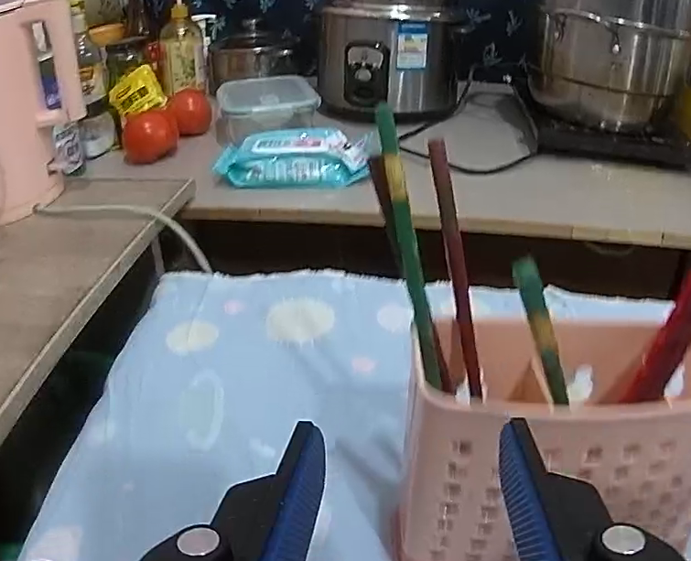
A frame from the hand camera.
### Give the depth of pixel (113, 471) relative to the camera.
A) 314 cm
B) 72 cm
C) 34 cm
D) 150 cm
C) 34 cm

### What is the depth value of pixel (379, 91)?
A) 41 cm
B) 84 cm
B) 84 cm

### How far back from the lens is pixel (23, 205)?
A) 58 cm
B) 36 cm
A) 58 cm

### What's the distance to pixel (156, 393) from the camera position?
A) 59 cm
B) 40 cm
B) 40 cm

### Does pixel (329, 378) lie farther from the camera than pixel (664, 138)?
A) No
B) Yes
A) No

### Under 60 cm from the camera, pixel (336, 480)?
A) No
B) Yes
B) Yes

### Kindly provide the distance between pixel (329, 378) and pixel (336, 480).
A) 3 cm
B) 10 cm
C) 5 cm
B) 10 cm

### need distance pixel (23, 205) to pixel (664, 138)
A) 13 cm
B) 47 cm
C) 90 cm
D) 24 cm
C) 90 cm

